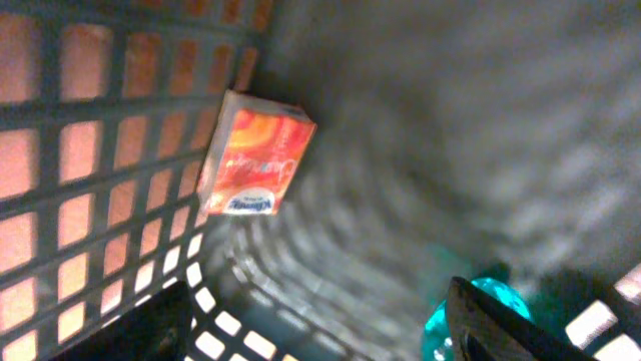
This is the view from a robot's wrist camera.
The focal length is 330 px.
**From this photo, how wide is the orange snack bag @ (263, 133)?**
5.3 cm

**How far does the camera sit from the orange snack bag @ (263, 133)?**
18.4 cm

